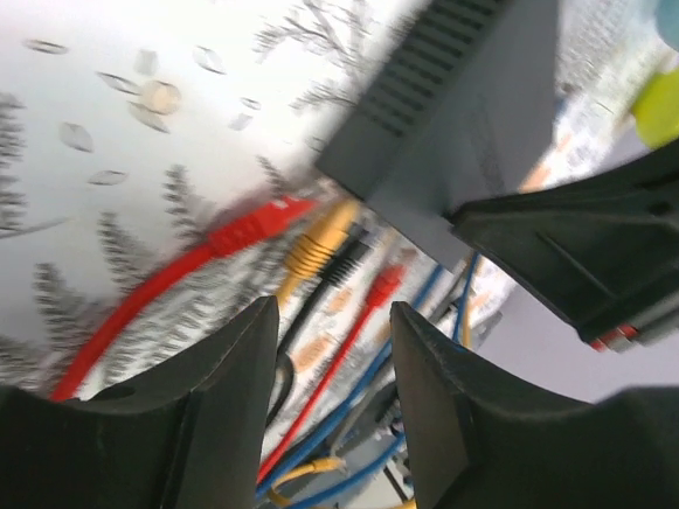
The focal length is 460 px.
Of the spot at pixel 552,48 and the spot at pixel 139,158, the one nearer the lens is the spot at pixel 139,158.
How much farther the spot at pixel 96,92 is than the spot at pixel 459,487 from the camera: 2.3 centimetres.
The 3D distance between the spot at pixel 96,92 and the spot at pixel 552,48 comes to 16.2 centimetres.
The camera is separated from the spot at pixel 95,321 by 12.5 centimetres.
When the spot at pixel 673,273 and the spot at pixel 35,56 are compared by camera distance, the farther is the spot at pixel 673,273.
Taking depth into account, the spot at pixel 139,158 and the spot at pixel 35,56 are 3.0 centimetres apart.
